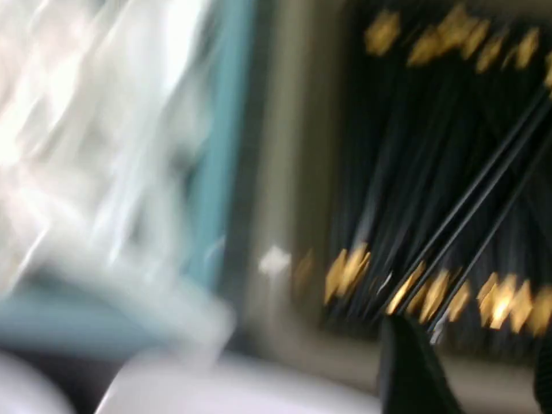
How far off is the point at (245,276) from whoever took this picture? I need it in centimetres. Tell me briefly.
24.4 cm, roughly.

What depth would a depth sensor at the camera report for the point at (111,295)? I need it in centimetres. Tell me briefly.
Looks like 24.0 cm.

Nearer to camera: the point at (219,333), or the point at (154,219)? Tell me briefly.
the point at (219,333)

